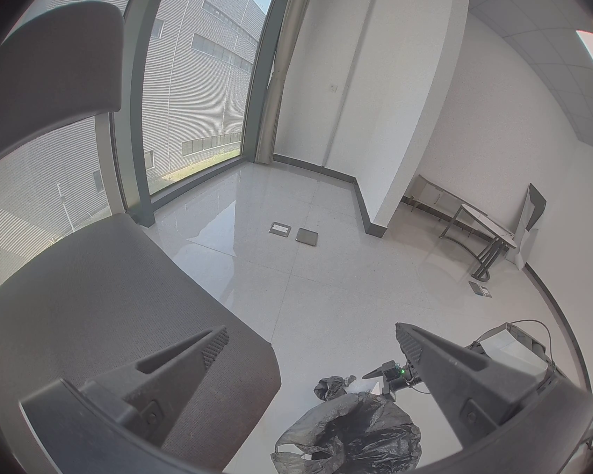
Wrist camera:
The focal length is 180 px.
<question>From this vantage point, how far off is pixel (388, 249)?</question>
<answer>About 1162 millimetres from the camera.</answer>
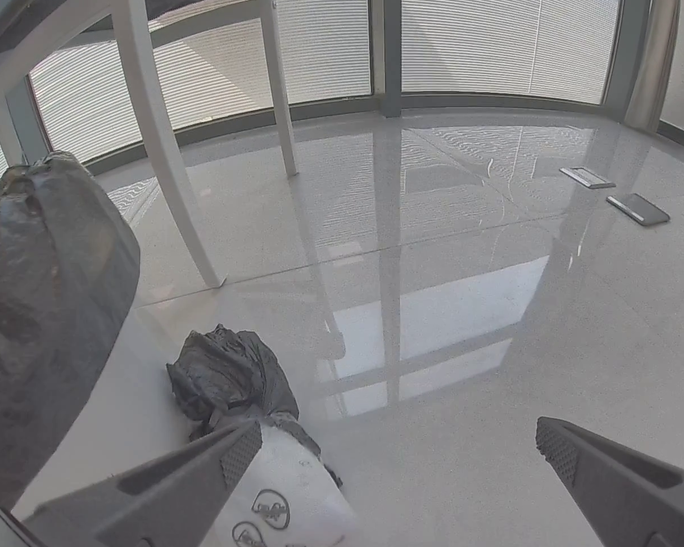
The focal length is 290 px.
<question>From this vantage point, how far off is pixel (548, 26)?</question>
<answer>About 941 millimetres from the camera.</answer>
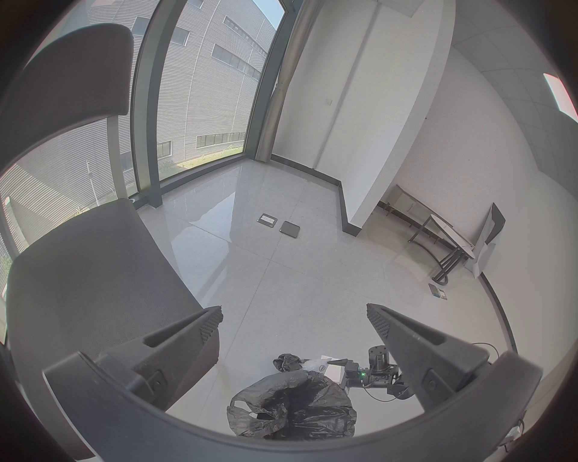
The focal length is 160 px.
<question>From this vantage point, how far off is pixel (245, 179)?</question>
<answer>About 1441 millimetres from the camera.</answer>
